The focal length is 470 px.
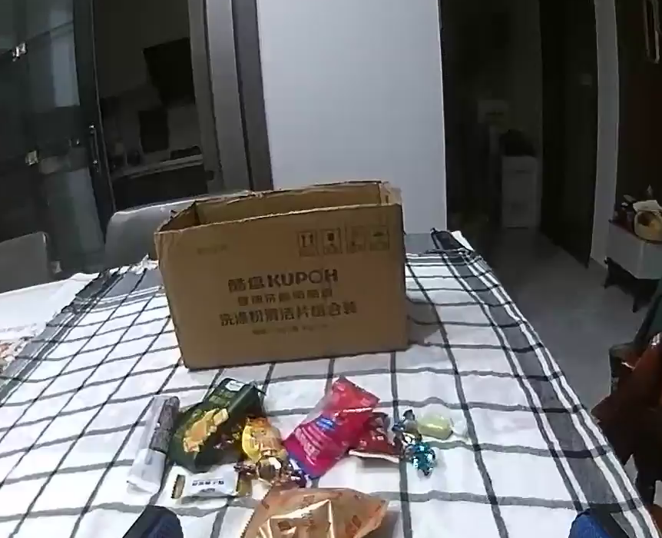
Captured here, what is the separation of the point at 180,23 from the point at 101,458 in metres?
3.859

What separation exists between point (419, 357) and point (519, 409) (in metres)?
0.125

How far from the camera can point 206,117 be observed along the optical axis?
6.023ft

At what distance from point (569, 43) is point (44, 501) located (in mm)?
3453

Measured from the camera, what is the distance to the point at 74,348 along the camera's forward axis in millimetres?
583

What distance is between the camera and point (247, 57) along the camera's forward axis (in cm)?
151.0

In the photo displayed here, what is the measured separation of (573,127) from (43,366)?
322.3 cm

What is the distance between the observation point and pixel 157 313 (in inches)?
25.91

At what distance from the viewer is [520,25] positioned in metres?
3.283

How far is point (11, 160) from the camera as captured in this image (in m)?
1.740

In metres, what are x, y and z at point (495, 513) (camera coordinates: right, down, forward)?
(0.104, 0.151, 0.257)

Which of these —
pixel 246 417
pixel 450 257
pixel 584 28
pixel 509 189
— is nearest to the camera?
pixel 246 417

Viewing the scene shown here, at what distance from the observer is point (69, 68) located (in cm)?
160.9

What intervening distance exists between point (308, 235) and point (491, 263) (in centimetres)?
263.8

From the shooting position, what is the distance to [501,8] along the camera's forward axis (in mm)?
3367

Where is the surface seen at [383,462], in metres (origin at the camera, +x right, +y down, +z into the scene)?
(0.037, 0.137, 0.317)

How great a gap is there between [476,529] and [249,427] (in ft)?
0.605

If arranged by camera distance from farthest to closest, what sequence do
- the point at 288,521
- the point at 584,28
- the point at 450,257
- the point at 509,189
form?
the point at 509,189, the point at 584,28, the point at 450,257, the point at 288,521

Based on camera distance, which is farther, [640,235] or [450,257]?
[640,235]

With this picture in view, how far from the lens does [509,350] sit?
44.7 centimetres

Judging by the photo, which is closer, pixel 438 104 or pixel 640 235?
pixel 438 104

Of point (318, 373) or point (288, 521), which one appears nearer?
point (288, 521)

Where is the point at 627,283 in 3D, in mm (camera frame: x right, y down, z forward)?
(1590, 8, 2210)
